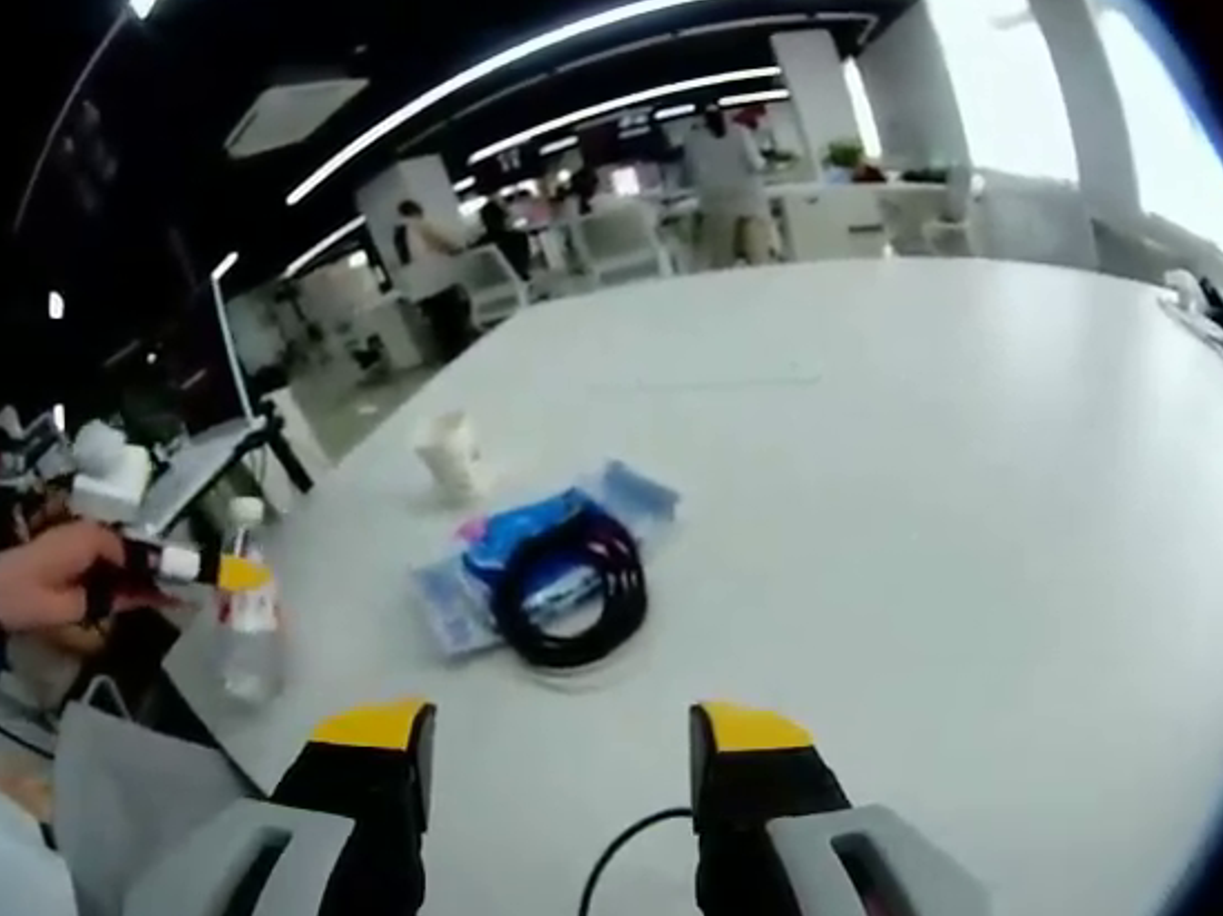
- If y grows downward from the top of the photo, does the cup have a smaller y than the bottle at column 252, row 649?
- Yes.
- Suppose the image were accidentally flipped top-to-bottom. On which side of centre would the bottle at column 252, row 649 then be, left or right?
- Left.
- Hauling the cup over to the bottle at column 252, row 649, which side of the cup is the leading side, left or right?
- Left.
- Considering only the cup and the bottle at column 252, row 649, is the bottle at column 252, row 649 in the foreground or the background?
- The foreground.
- Would the bottle at column 252, row 649 need a longer hook than the cup to pull it in to the camera?
- No.
